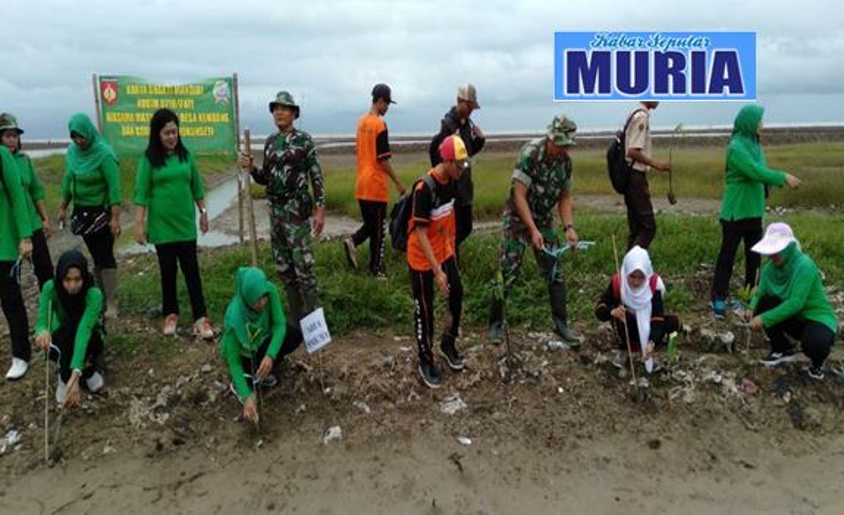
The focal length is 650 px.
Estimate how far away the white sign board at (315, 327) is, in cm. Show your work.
Edge pixels: (310, 312), (320, 350)
Physical size ≈ 26.7 cm
Size in pixels = √((320 − 310)² + (350 − 312)²) = 39 px
Depth = focal length × physical size / size in pixels = 650 × 26.7 / 39 = 445.0 cm
